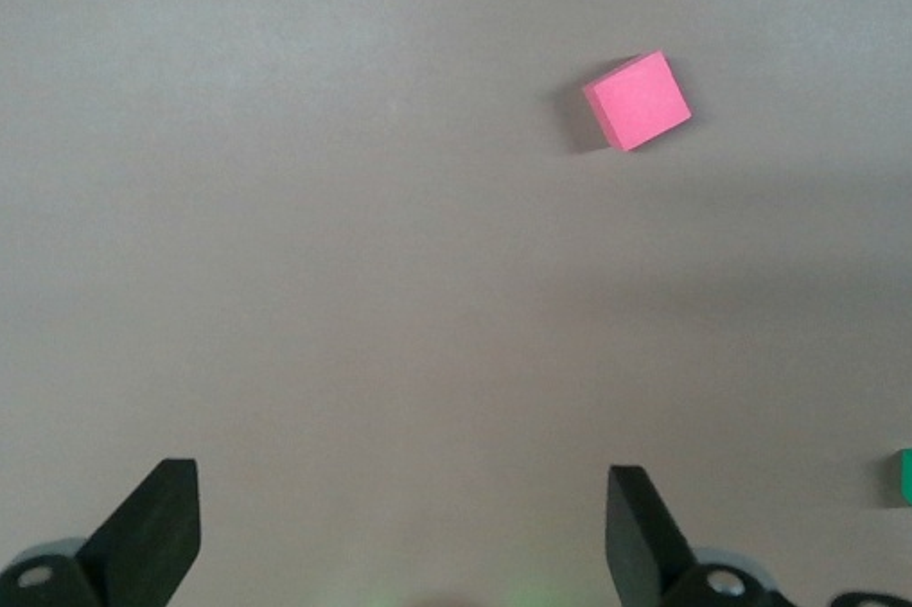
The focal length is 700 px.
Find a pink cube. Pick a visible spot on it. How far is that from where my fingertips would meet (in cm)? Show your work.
Where the fingertips would meet: at (403, 504), depth: about 16.4 cm
Pink cube: at (640, 103), depth: about 55.1 cm
Forward = object depth - fingertip depth = 55.1 - 16.4 = 38.7 cm
Right of the fingertips: about 16.3 cm
Down from the fingertips: about -17.2 cm
Straight-line distance = sqrt(forward^2 + right^2 + down^2) = sqrt(38.7^2 + 16.3^2 + (-17.2)^2) = 45.4 cm
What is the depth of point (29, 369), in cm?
69.0
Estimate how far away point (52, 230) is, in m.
0.659
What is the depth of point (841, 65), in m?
0.592
